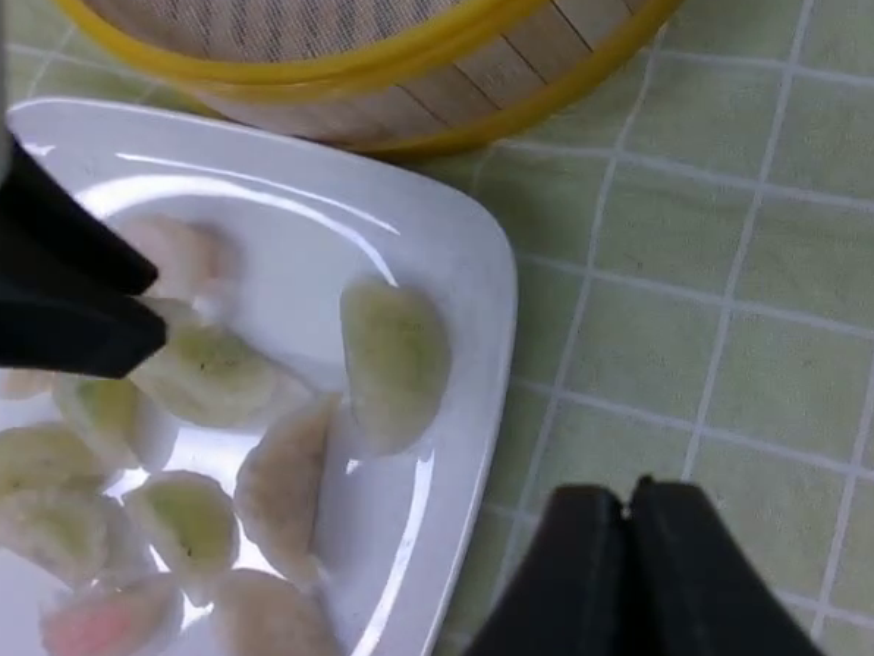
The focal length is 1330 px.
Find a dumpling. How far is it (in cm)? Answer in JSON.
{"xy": [386, 313], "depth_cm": 42.8}
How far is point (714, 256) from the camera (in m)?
0.416
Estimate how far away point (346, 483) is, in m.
0.427
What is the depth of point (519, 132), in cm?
45.1
